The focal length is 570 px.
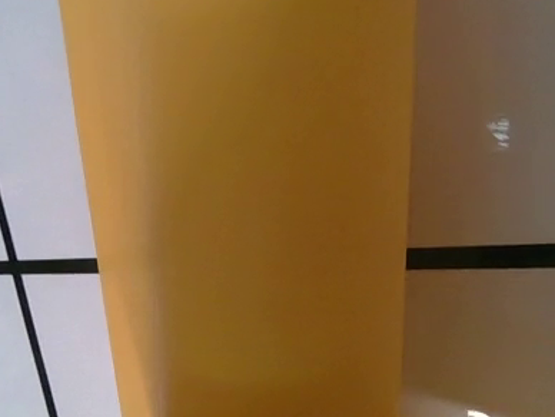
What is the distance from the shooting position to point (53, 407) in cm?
15.6

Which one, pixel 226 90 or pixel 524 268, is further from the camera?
pixel 524 268

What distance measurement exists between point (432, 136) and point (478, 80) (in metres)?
0.011

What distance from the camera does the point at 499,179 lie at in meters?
0.092

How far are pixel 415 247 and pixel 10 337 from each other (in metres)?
0.121

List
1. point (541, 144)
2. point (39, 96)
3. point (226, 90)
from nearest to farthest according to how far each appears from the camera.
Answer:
point (226, 90) < point (541, 144) < point (39, 96)

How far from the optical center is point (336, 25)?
64mm

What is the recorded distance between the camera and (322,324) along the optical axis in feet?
0.230

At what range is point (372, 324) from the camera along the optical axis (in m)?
0.072

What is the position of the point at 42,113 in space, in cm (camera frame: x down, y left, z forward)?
(-2.2, 5.6, 13.4)

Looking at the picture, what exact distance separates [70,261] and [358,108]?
99 millimetres

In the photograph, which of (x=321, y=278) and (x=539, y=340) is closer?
(x=321, y=278)

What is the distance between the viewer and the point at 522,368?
3.77 inches

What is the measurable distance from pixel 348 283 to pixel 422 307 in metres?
0.037

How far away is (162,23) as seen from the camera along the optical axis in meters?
0.069

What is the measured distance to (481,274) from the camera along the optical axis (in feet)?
0.314

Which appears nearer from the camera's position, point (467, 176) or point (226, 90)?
point (226, 90)

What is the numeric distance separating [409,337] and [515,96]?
45mm

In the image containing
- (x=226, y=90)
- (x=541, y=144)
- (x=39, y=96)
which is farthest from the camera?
(x=39, y=96)

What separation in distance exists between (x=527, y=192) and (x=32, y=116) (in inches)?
4.34

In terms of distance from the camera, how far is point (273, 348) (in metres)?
0.071

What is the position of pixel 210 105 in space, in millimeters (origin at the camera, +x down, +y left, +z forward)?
(-12, 8, 67)

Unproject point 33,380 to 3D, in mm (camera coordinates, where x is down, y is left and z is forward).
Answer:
(50, 71, 158)
